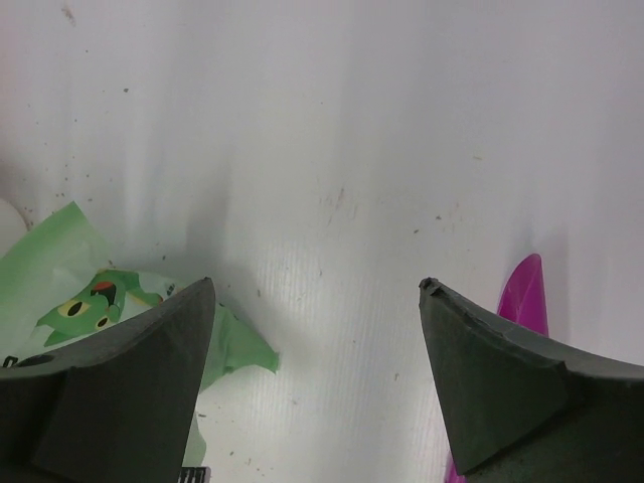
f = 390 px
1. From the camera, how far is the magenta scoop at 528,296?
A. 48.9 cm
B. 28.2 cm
B
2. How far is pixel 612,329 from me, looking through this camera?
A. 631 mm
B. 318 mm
B
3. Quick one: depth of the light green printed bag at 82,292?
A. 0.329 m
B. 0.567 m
A
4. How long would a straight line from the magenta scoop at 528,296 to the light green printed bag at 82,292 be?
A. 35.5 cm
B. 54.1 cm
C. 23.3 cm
A
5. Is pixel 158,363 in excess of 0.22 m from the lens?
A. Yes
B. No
B
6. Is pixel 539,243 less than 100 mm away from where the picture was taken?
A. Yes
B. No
B
